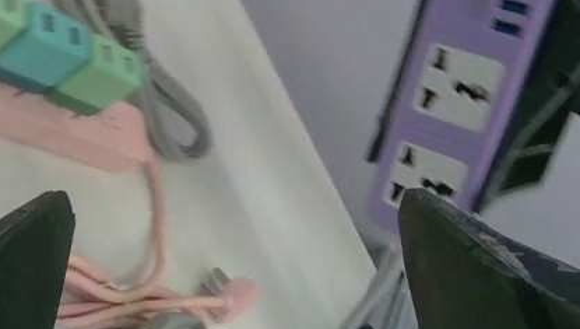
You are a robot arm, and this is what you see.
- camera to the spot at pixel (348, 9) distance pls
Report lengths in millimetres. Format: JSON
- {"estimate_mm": 808}
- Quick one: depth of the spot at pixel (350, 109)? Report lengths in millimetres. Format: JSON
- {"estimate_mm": 844}
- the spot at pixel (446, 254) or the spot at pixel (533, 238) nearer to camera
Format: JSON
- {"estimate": "spot at pixel (446, 254)"}
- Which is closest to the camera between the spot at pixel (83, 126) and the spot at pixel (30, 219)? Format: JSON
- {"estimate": "spot at pixel (30, 219)"}
